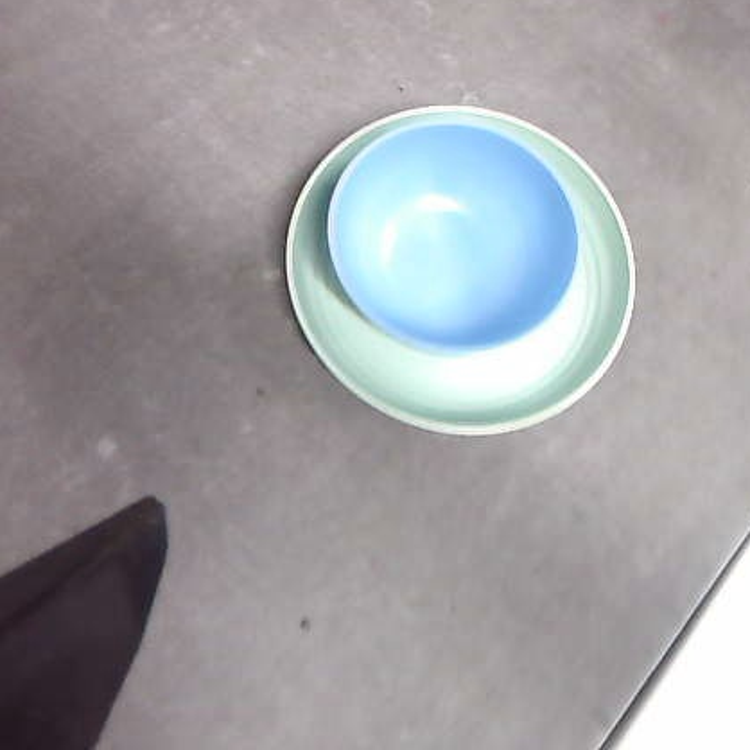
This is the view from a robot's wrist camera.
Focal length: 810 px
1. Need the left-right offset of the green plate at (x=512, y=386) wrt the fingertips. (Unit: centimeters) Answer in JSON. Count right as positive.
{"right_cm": 2.3}
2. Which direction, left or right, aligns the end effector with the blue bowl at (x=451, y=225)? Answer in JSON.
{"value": "left"}
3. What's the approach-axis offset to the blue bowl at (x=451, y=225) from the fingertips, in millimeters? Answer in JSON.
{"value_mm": 374}
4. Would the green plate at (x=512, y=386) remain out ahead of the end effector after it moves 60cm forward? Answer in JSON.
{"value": false}
